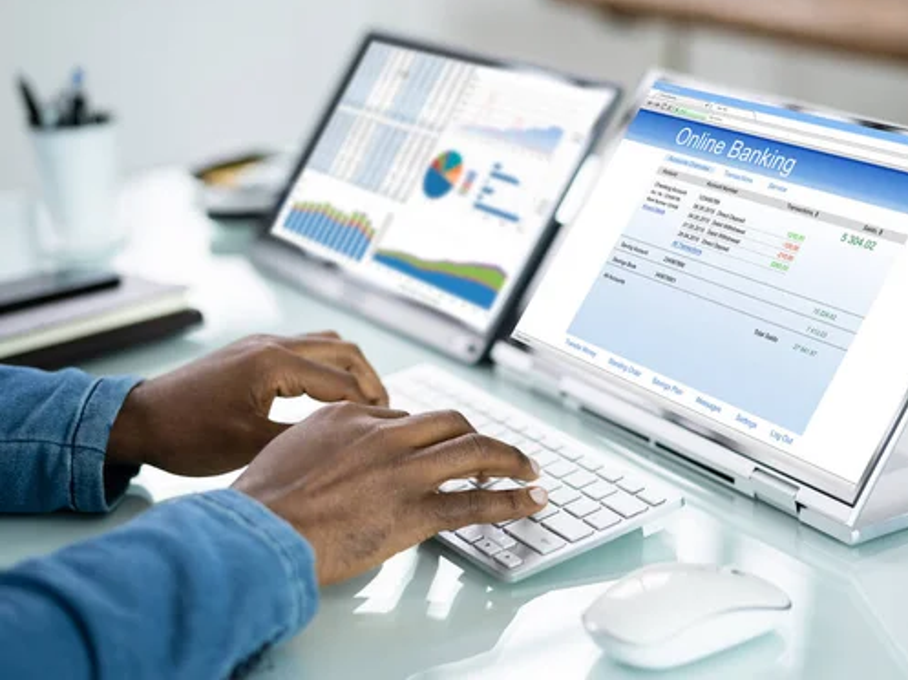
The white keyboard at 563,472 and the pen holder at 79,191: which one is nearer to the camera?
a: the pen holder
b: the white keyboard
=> b: the white keyboard
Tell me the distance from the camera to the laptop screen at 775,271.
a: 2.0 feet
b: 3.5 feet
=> b: 3.5 feet
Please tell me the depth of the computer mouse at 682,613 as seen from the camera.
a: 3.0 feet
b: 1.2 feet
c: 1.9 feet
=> a: 3.0 feet
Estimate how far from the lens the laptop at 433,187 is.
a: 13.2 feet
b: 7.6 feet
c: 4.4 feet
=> c: 4.4 feet
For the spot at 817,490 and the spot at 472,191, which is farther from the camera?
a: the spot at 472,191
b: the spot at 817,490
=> a: the spot at 472,191
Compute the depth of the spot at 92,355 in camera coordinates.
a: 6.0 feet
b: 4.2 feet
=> b: 4.2 feet
